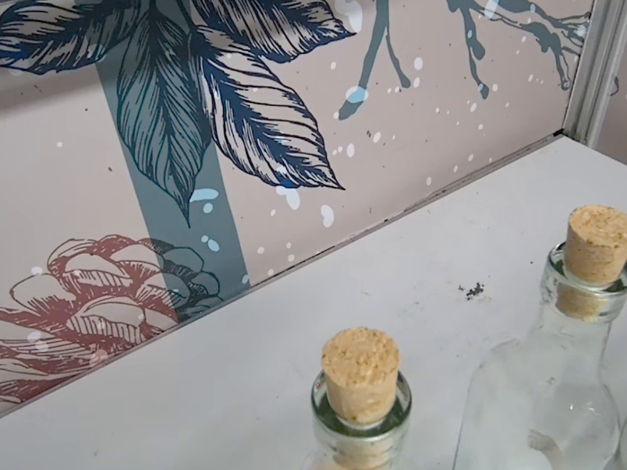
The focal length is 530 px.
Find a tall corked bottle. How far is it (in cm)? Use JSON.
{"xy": [537, 443], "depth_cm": 22.1}
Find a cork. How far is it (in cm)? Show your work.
Location: (360, 355)
Edges: (324, 376), (397, 376)
Span in pixels = 397 - 324 = 73 px
Real span ~ 1.9 cm
Depth = focal length * real span / span in pixels = 530 * 1.9 / 73 = 13.8 cm
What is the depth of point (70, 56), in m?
0.40
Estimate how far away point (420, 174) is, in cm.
69.0
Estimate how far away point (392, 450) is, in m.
0.16
